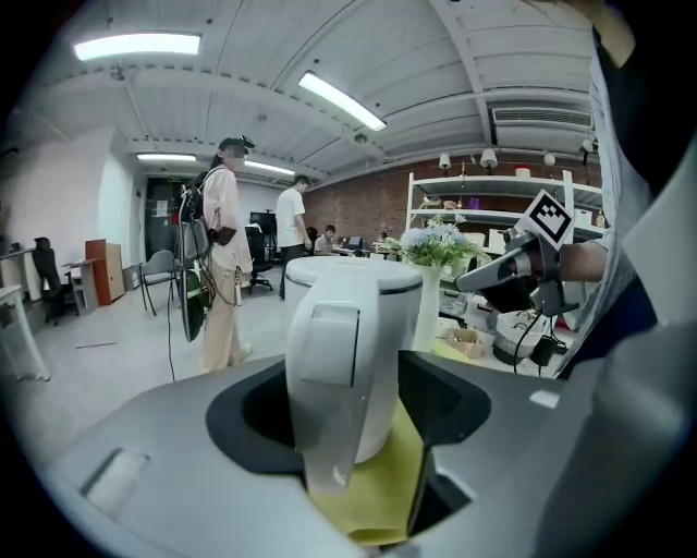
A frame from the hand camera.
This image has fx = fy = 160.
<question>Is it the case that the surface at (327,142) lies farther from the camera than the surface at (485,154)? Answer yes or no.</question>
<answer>yes</answer>
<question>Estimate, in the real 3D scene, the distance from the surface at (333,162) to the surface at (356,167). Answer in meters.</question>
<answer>0.59</answer>
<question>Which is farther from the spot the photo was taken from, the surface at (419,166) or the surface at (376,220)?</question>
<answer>surface at (376,220)</answer>
